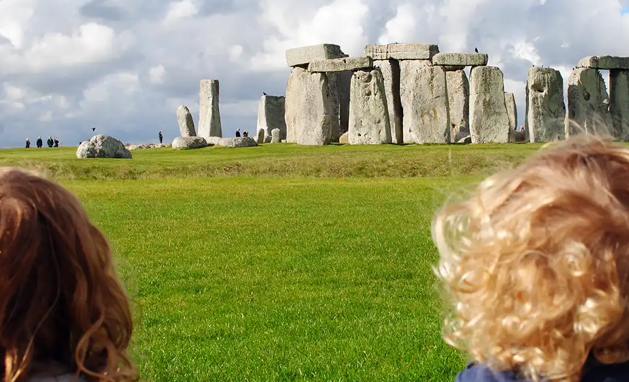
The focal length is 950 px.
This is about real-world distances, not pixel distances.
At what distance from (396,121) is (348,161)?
9765 mm

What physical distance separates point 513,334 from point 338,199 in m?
16.2

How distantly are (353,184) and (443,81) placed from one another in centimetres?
1378

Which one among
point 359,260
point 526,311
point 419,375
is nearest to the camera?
point 526,311

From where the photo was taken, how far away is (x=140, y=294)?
9.12 meters

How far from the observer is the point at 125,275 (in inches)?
372

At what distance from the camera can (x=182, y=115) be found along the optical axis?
42.5 meters

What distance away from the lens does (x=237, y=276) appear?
9873 mm

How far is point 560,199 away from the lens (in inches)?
70.4

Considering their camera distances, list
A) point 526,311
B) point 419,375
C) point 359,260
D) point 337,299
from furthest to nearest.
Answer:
point 359,260 > point 337,299 > point 419,375 > point 526,311

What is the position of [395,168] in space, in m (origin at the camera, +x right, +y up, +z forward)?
(2.15, 0.60, 25.05)

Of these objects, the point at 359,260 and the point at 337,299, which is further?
the point at 359,260

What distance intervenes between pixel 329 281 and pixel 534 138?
88.1 ft

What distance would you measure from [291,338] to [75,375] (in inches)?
207

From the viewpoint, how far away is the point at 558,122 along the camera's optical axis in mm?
35296

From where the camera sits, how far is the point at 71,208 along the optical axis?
196cm

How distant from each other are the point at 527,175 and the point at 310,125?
33961 mm

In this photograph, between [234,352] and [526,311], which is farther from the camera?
[234,352]

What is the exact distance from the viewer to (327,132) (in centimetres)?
3554

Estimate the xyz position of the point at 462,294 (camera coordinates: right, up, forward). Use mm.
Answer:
(314, -221, 2002)

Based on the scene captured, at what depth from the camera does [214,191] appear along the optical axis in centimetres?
2004

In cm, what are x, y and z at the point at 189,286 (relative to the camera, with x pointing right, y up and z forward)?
(-124, -95, 943)

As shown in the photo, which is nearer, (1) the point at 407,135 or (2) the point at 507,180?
(2) the point at 507,180
